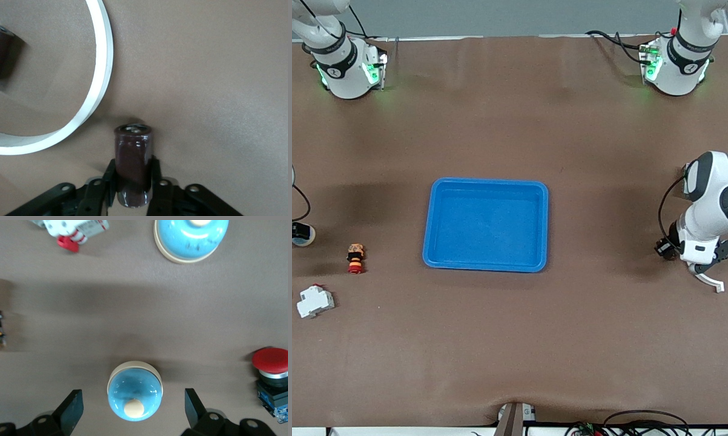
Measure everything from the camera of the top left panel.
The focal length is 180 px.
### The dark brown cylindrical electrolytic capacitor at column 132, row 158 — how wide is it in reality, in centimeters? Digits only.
2.7

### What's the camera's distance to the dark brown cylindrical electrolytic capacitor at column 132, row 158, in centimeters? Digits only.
12.9

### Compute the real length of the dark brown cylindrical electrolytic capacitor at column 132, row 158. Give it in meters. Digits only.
0.065

